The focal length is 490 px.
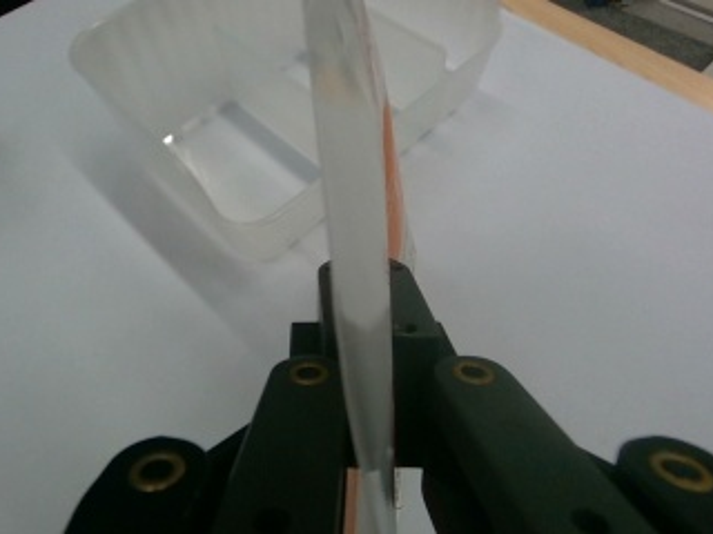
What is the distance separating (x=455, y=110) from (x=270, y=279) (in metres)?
0.18

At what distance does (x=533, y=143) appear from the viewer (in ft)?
1.10

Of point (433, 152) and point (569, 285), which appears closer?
point (569, 285)

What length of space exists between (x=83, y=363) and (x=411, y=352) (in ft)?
0.80

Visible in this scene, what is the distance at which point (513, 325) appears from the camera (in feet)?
0.90

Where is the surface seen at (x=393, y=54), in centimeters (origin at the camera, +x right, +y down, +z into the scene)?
(2.6, -15.4, 35.2)

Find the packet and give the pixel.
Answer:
[357,210]

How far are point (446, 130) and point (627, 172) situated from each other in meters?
0.12

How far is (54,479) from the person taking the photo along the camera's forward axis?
23.0cm

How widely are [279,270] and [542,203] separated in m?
0.17

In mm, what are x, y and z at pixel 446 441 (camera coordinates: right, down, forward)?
(12, 24, 67)

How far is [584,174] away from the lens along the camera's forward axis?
0.32 metres

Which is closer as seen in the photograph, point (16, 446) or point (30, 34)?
point (16, 446)

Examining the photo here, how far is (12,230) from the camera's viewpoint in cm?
29.6

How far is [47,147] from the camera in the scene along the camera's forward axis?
0.33 metres

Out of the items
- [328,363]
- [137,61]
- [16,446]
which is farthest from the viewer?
[137,61]

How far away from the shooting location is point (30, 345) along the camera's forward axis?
261mm

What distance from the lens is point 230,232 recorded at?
256mm
